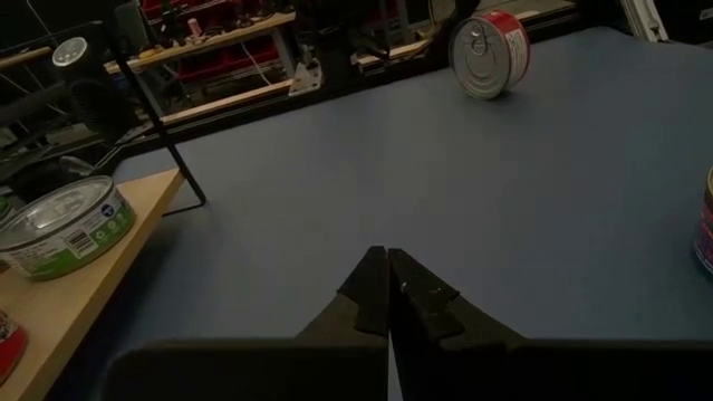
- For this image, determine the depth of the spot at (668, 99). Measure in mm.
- About 307 mm from the camera.
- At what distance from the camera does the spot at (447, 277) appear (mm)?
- That's 220 mm.
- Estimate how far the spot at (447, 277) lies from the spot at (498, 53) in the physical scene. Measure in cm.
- I'd say 26.2 cm.
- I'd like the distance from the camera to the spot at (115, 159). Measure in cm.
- Its depth is about 54.6 cm.
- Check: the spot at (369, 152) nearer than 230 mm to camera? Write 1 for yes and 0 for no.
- 0
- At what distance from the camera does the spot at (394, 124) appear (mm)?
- Depth: 410 mm.
